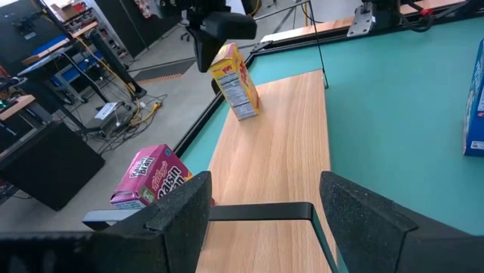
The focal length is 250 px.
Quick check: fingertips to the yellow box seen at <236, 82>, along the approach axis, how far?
0.352 metres from the fingertips.
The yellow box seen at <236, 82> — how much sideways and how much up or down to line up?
Needs 0.026 metres left and 0.001 metres up to point at the yellow box seen at <236, 82>.
